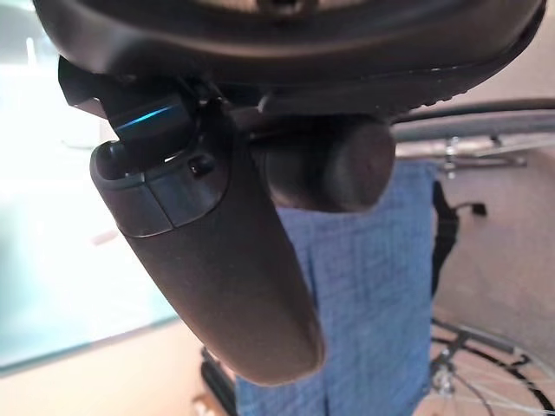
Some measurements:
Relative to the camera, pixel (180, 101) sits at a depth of 2 inches.
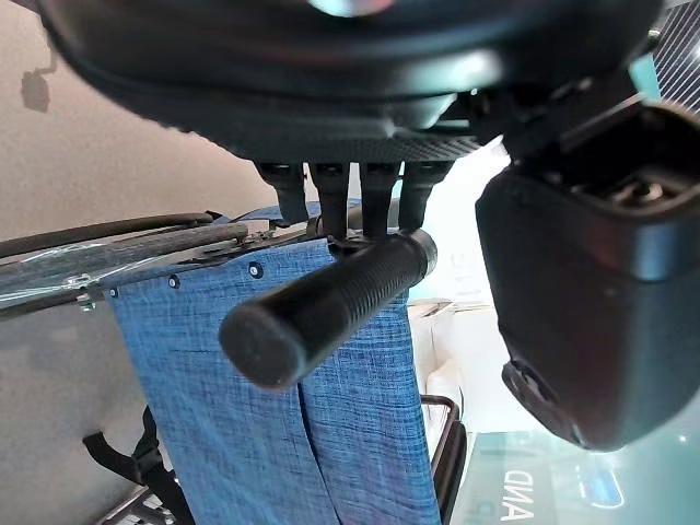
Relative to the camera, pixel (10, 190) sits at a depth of 23 inches.
